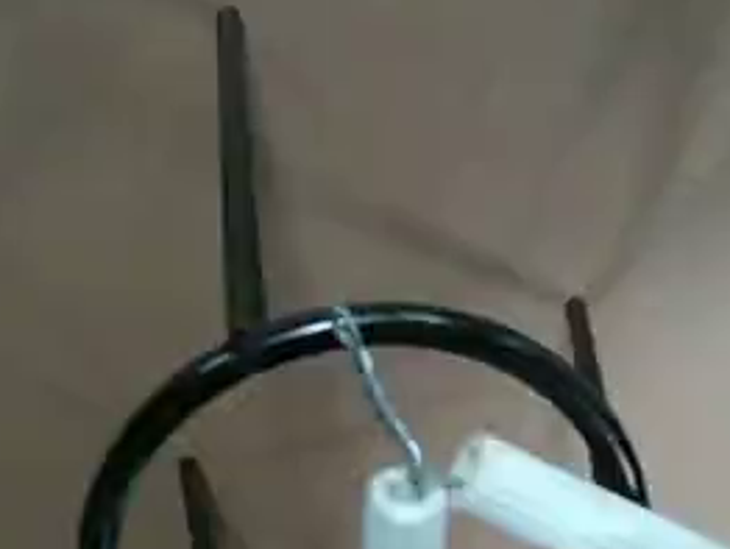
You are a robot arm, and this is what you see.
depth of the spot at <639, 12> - 252 millimetres
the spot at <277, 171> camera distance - 258 millimetres
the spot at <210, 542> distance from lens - 287 millimetres
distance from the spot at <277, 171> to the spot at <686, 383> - 124 millimetres
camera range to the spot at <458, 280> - 272 millimetres
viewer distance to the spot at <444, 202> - 264 millimetres
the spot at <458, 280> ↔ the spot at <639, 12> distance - 76 millimetres
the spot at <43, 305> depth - 265 millimetres
